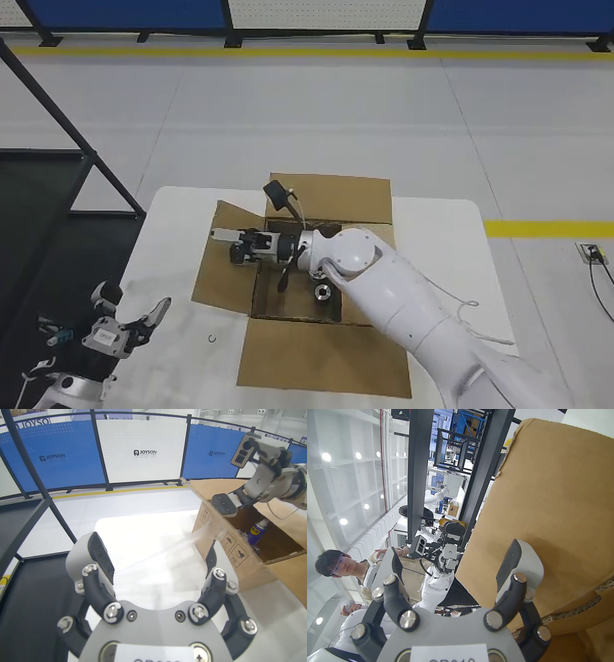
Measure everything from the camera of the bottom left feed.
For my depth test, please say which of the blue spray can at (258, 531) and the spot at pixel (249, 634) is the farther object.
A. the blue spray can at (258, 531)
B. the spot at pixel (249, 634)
A.

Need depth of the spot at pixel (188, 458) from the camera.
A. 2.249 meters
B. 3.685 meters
A.

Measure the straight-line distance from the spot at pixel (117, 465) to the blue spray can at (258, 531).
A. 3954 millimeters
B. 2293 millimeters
B.

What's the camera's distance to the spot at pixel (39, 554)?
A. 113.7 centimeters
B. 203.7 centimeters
A.

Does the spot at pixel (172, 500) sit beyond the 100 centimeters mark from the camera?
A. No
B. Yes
B.

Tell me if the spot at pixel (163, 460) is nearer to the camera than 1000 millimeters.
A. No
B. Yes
A.

